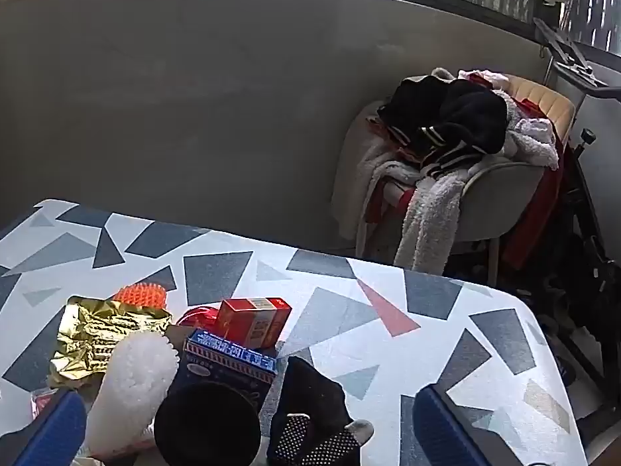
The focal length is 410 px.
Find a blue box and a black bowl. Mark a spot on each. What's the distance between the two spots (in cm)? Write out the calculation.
Blue box: at (228, 370), depth ≈ 35.1 cm
Black bowl: at (208, 430), depth ≈ 33.1 cm
Gap across the image ≈ 5.2 cm
Depth gap = 35.1 − 33.1 = 2.0 cm
Straight-line distance = √(gap across the image² + depth gap²) = √(5.2² + 2.0²) = 5.6 cm
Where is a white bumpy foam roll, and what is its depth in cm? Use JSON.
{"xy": [132, 384], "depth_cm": 27.7}
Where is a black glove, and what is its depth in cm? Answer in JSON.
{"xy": [317, 443], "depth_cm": 35.0}
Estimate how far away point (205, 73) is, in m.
1.119
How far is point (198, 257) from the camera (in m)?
0.644
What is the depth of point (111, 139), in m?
1.179
